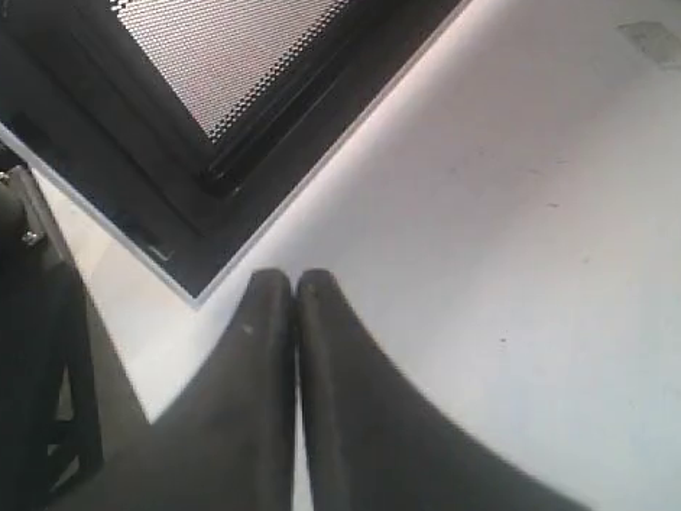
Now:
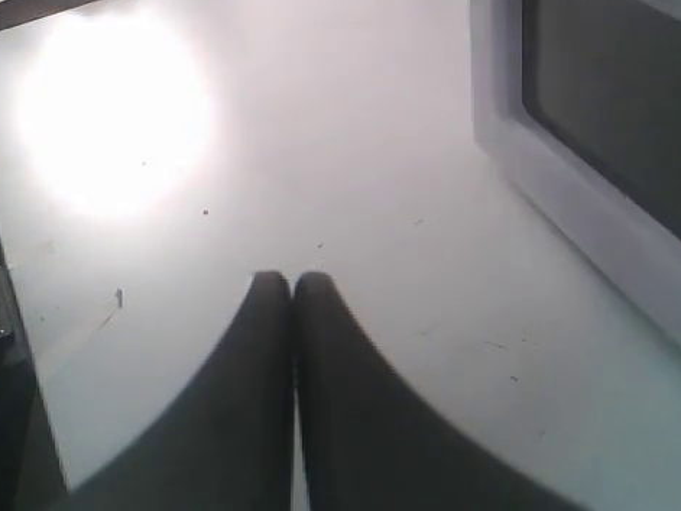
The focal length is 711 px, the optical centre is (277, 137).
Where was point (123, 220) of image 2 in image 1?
hidden
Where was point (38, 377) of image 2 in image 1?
[80, 273]
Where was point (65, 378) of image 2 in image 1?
[106, 271]
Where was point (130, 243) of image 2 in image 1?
hidden
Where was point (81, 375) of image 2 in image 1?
[121, 265]
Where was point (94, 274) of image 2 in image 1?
hidden
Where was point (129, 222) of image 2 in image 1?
hidden
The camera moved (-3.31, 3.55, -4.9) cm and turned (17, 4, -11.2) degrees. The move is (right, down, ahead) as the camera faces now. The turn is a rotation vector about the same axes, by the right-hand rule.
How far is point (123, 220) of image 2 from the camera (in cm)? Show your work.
In image 1: hidden, so can't triangulate
Estimated depth ≈ 60.0 cm
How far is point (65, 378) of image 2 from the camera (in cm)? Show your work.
In image 1: (106, 271)
Lens distortion: small
With the camera's turn undone = (106, 271) rotated by (-17, -4, 11.2) degrees = (-16, 466)
Parallax in y = 466 - 378 = 88 px
Pixels from centre = 466 - 137 = 329 px
Depth = (focal length * move down - pixels from centre * move ahead) / parallax = (711 * 3.55 - 329 * (-4.9)) / 88 = (2524.05 - (-1612.1)) / 88 = 4136.15 / 88 = 47.0 cm
